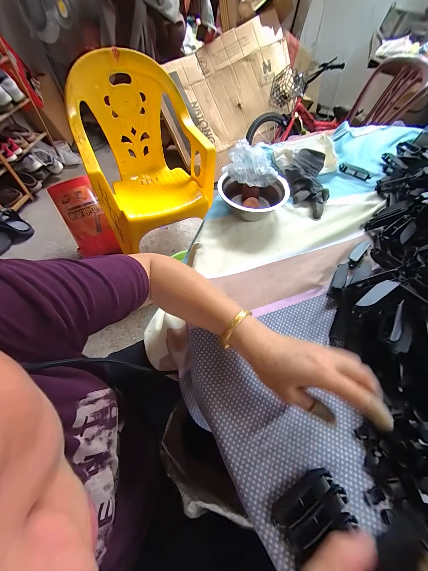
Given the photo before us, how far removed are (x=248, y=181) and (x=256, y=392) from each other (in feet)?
1.270

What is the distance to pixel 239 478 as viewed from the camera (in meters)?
0.237

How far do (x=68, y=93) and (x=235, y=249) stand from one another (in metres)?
1.117

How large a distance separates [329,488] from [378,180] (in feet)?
2.067

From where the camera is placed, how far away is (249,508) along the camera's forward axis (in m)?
0.226

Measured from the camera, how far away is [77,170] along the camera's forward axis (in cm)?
196.5

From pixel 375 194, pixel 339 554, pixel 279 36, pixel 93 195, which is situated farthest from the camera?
pixel 279 36

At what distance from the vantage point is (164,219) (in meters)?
1.074

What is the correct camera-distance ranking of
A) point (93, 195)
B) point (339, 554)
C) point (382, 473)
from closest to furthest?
point (339, 554) → point (382, 473) → point (93, 195)

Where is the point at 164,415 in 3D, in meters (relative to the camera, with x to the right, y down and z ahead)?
(-0.110, 0.290, 0.479)

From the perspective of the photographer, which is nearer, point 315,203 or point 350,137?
point 315,203

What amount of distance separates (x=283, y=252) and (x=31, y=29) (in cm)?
278.1

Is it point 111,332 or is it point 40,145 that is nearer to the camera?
point 111,332

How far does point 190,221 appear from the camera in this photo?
1522 millimetres

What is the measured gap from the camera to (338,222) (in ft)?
1.460

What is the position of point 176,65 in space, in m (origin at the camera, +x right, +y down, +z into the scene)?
(-0.322, -1.865, 1.830)

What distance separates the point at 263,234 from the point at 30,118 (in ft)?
7.484

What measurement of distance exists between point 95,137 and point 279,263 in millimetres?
2708

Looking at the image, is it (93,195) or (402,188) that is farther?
(93,195)

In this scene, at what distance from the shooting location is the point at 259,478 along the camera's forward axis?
0.237 meters

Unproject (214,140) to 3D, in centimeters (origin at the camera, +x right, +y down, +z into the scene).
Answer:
(0.8, -118.5, 175.8)

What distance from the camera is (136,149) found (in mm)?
1222

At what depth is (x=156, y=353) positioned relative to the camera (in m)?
0.397
